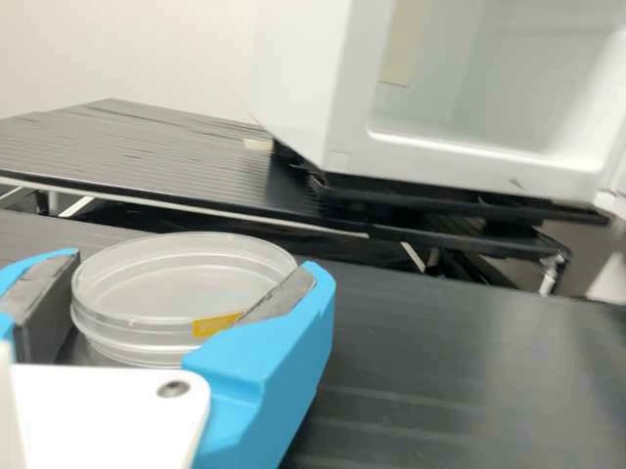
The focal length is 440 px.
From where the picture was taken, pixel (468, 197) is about 385 mm away.
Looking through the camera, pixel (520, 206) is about 388 mm away.
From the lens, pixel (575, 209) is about 396 mm away.
